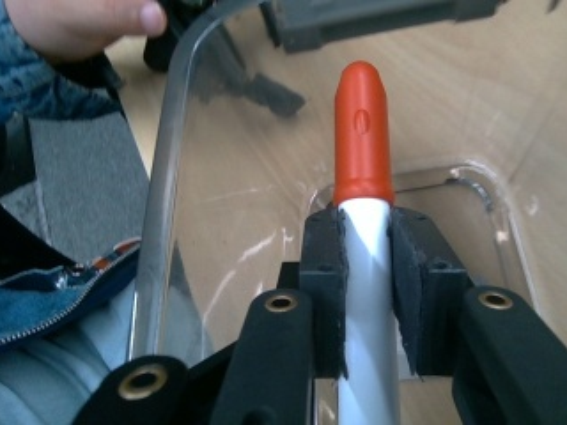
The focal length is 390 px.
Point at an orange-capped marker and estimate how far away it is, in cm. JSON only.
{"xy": [362, 137], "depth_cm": 11.4}
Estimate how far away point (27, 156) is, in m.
1.129
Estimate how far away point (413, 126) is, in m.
0.262
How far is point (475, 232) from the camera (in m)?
0.226
